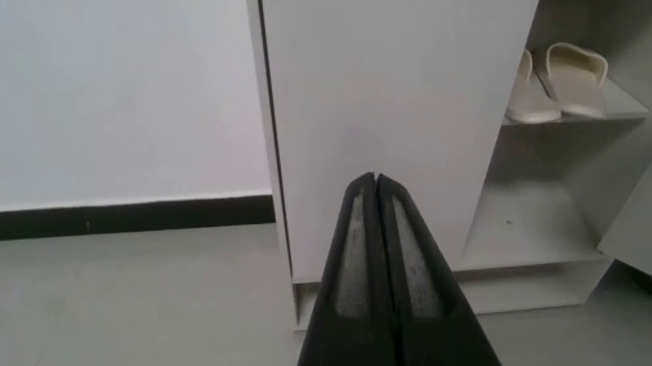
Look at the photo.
distance camera the spot at pixel <35, 67>
[millimeters] Just the number.
586
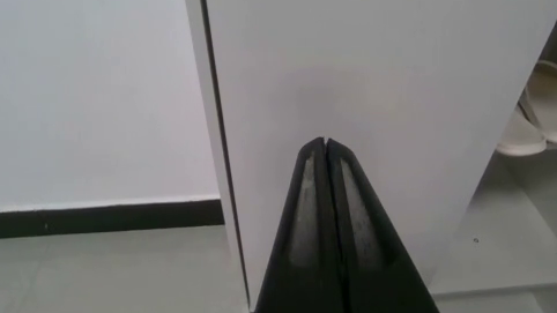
distance camera the spot at pixel <544, 1>
[millimeters] Just the number.
222
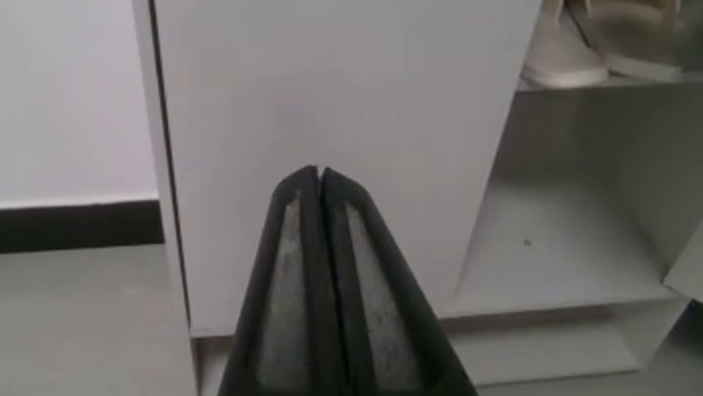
distance camera the spot at pixel <565, 209>
[millimeters] Just the number.
690
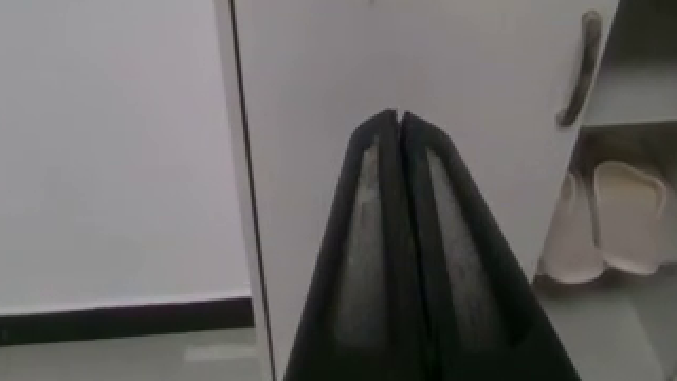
distance camera the spot at pixel <5, 37>
[millimeters] Just the number.
635
